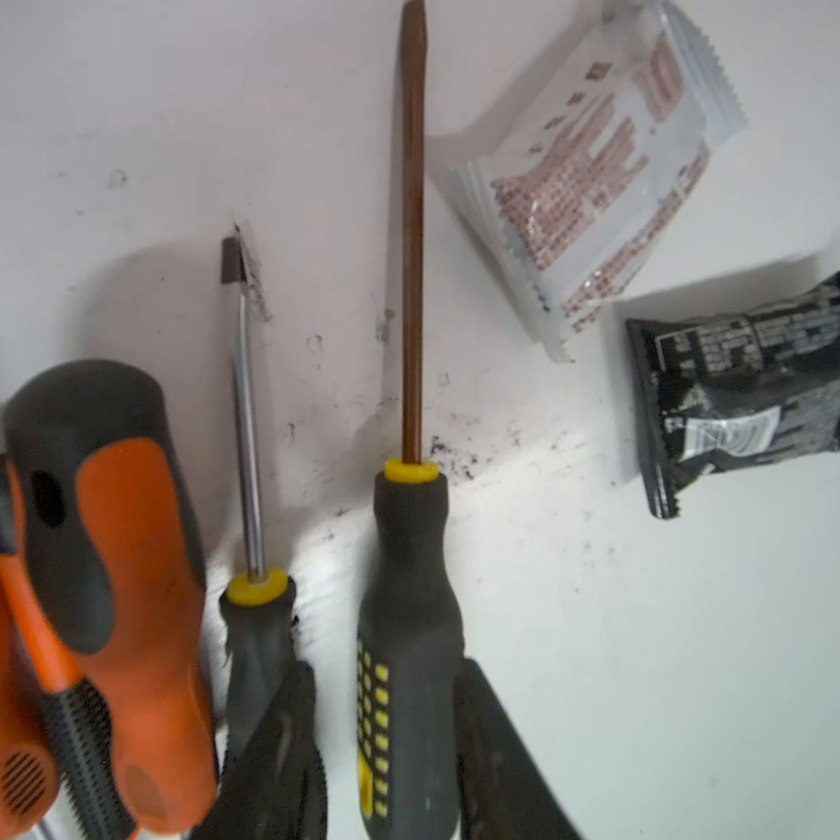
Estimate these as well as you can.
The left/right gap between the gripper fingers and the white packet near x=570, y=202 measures 4cm right.
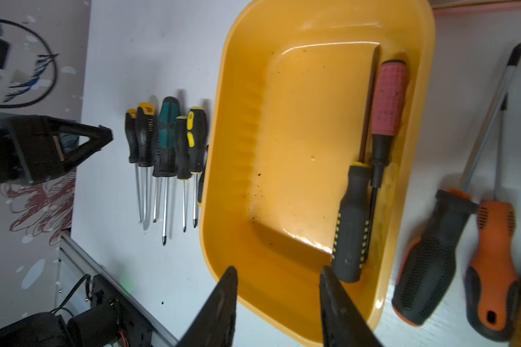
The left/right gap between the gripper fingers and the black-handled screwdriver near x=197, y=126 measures 10cm left.
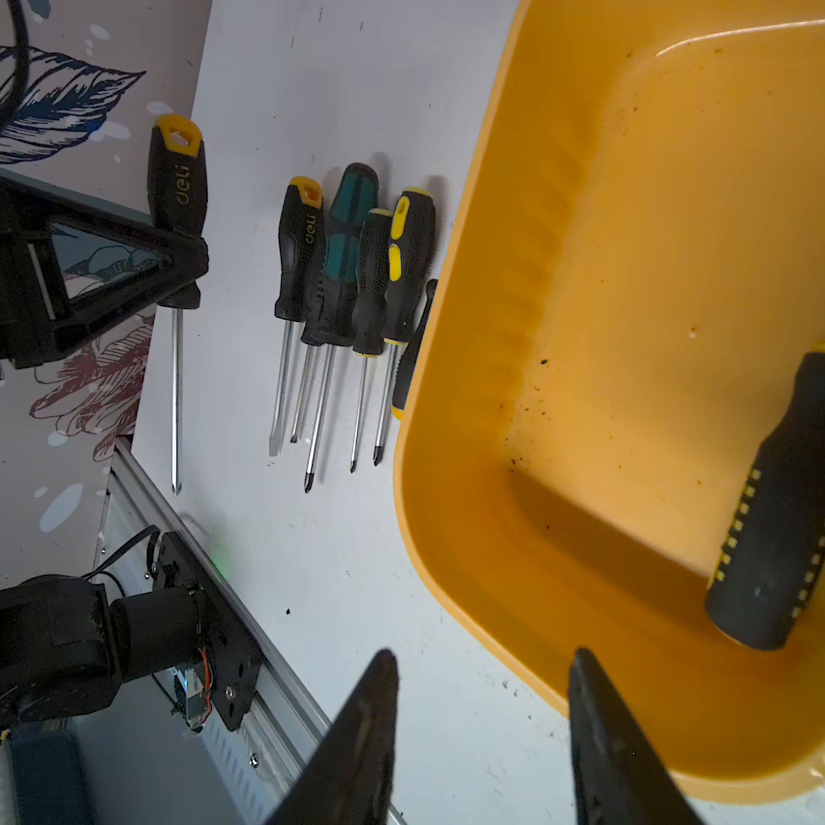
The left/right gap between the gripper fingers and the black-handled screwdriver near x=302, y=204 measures 12cm left.
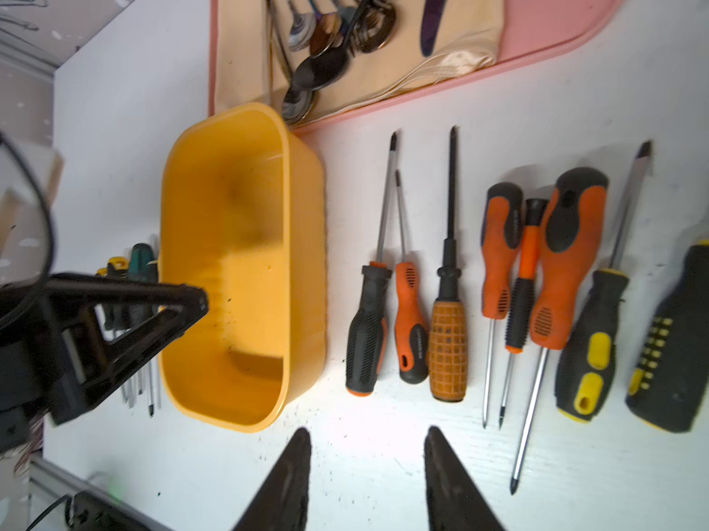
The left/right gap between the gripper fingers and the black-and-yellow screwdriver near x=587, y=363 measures 13cm right.
